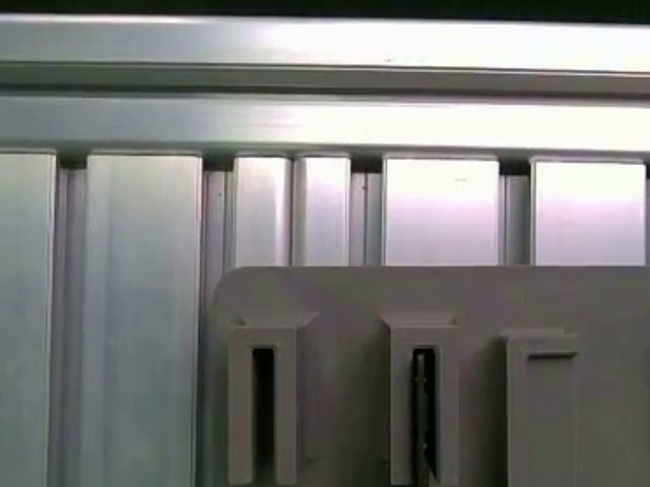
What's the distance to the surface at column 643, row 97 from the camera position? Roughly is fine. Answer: 19 centimetres
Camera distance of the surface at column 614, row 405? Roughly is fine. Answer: 17 centimetres
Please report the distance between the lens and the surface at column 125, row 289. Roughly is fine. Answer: 19 centimetres
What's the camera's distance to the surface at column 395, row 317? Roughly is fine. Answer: 18 centimetres
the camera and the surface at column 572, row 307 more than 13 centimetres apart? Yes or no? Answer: Yes
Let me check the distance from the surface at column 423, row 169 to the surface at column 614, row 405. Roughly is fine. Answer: 8 centimetres
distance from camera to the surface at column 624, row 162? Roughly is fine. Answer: 19 centimetres
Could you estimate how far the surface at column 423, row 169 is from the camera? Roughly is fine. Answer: 19 centimetres
